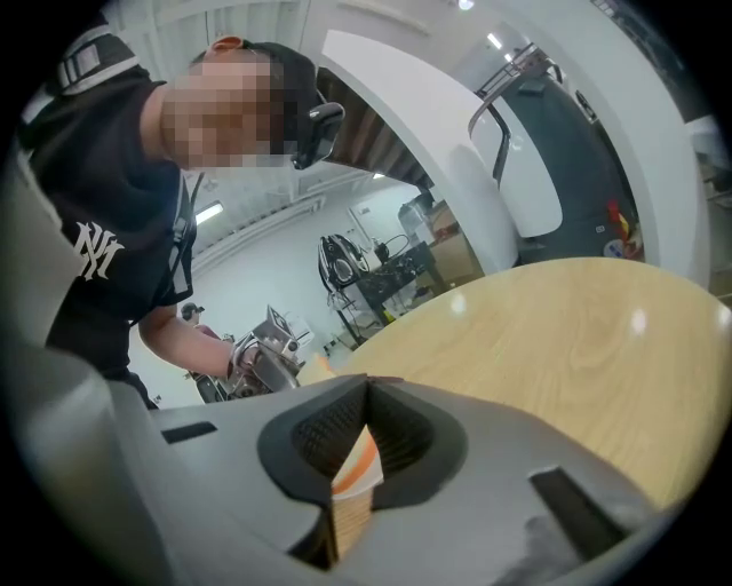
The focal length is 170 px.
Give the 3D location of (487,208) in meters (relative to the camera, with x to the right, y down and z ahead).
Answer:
(0.702, -0.496, 0.840)

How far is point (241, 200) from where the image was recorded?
188.1 cm

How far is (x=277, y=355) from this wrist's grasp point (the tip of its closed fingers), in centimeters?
19.0

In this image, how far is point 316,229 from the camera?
10.027ft

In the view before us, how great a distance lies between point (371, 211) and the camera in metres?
3.494

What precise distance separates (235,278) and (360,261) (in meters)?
2.715

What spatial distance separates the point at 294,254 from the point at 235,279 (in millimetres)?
1125

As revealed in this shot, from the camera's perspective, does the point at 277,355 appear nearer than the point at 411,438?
No

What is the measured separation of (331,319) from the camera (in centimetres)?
298.1

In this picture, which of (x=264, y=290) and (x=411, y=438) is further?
(x=264, y=290)

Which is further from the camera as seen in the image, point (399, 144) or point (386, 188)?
point (386, 188)

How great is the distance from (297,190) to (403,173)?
5.289 feet

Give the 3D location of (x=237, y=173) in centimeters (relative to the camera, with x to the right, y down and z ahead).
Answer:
(-149.2, -134.9, 142.4)

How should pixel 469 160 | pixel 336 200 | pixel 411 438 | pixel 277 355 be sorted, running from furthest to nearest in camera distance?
1. pixel 336 200
2. pixel 469 160
3. pixel 277 355
4. pixel 411 438

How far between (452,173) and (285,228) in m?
2.919

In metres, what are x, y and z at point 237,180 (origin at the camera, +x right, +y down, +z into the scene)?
(-1.556, -1.325, 1.514)

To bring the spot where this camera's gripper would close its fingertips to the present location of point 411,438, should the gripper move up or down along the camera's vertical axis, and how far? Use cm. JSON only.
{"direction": "down", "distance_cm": 2.3}

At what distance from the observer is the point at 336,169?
240.5cm

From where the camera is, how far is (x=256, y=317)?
100.58 inches

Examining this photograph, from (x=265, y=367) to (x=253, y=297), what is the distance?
9.752 ft

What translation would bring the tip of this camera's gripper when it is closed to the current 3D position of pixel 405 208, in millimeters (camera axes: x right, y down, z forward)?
(458, -1098, 1889)

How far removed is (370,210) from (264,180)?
220.0 cm

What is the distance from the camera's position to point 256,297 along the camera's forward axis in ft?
8.494

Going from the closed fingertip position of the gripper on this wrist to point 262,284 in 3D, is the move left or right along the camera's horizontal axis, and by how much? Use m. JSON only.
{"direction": "left", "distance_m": 1.804}

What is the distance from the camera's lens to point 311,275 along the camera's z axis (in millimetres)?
2946

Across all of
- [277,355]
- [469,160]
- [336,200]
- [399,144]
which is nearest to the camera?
[277,355]

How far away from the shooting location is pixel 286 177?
6.631 feet
